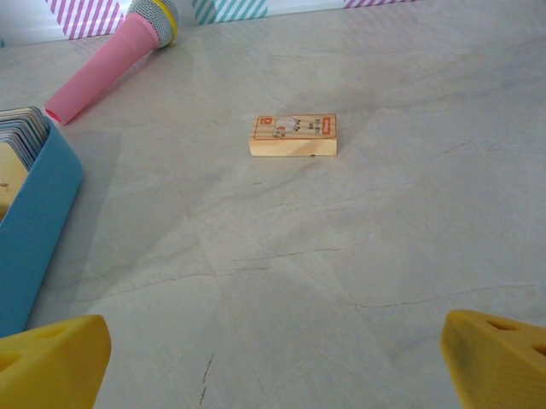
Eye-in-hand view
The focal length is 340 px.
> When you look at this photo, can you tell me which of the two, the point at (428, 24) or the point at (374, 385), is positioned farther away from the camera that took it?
point at (428, 24)
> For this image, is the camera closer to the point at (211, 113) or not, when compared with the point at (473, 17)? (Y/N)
Y
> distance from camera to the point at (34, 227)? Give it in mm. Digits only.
189
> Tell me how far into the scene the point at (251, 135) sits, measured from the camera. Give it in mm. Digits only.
236
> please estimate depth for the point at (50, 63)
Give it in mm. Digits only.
387
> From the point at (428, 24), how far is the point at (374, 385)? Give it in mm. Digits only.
349
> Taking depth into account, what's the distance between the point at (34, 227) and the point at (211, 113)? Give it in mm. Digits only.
155
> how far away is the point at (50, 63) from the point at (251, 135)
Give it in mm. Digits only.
309
